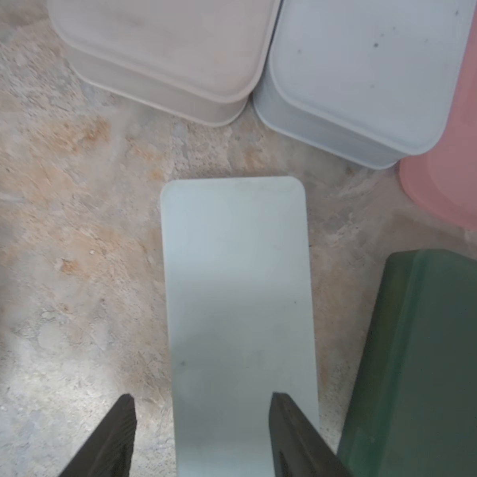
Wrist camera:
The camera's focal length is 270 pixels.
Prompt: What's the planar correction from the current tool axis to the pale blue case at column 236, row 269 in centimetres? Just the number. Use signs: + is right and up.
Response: (+1.4, +2.5)

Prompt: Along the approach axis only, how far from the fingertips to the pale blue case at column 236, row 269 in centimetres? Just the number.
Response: 4.5

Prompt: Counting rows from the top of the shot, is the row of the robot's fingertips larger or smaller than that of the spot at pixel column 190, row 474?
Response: smaller

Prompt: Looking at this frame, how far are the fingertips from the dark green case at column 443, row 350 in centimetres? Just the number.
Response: 12.2

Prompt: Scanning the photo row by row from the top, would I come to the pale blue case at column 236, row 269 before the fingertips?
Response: yes

